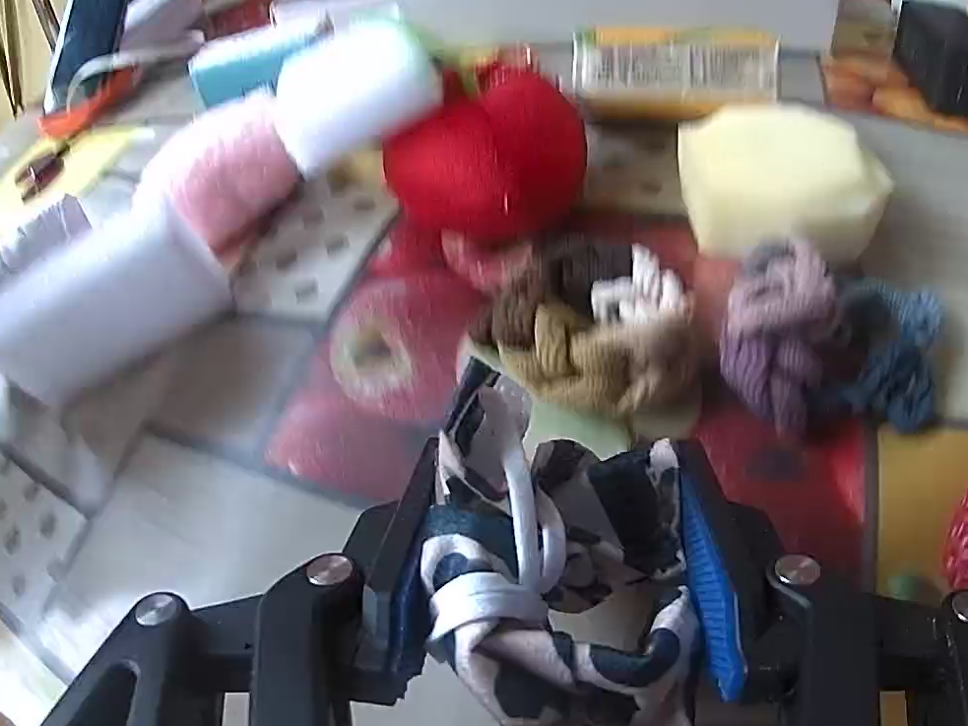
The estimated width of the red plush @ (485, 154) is 5 cm.
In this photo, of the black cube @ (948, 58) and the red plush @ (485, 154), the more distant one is the black cube.
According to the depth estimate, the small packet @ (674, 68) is 19 cm from the camera.
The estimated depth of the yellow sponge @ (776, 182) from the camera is 16 cm.
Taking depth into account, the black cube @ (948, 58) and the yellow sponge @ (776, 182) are 15 cm apart.
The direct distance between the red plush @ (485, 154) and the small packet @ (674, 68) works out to 7 cm.
